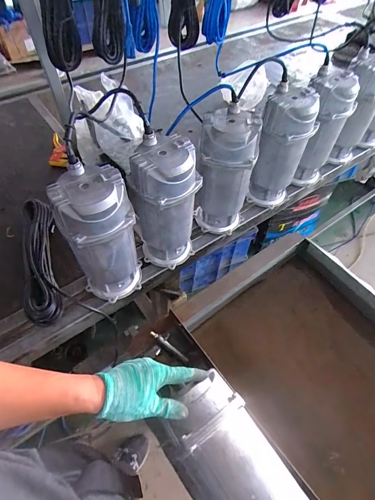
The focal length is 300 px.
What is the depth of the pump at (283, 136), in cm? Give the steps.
Opposite edges: (296, 87), (273, 207)
True span: about 32.6 cm
Apparent span = sqrt((296 - 273)^2 + (207 - 87)^2) = 122 px
Distance from the camera = focal length * true span / apparent span = 300 * 32.6 / 122 = 80.2 cm
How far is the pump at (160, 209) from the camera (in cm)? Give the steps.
Opposite edges: (174, 134), (157, 266)
True span: about 29.2 cm
Apparent span = sqrt((174 - 157)^2 + (266 - 134)^2) = 133 px
Distance from the camera = focal length * true span / apparent span = 300 * 29.2 / 133 = 65.9 cm
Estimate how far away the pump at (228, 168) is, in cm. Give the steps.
Opposite edges: (234, 103), (218, 234)
True span: about 32.2 cm
Apparent span = sqrt((234 - 218)^2 + (234 - 103)^2) = 132 px
Distance from the camera = focal length * true span / apparent span = 300 * 32.2 / 132 = 73.2 cm
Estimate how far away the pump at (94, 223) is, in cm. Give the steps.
Opposite edges: (78, 161), (124, 297)
True span: about 29.0 cm
Apparent span = sqrt((124 - 78)^2 + (297 - 161)^2) = 144 px
Distance from the camera = focal length * true span / apparent span = 300 * 29.0 / 144 = 60.4 cm
